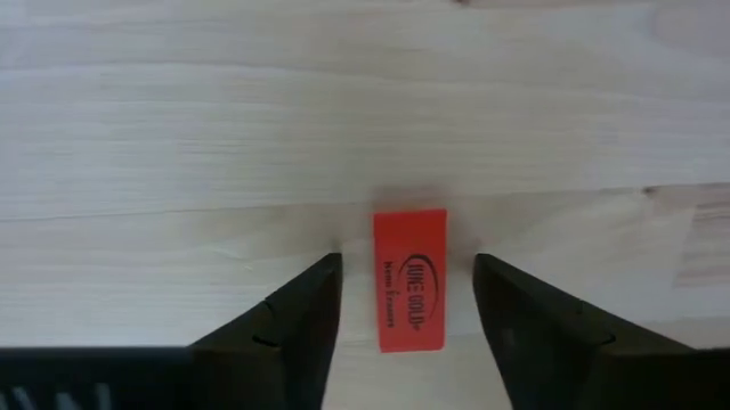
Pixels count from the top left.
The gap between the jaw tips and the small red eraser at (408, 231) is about 1.7 cm.
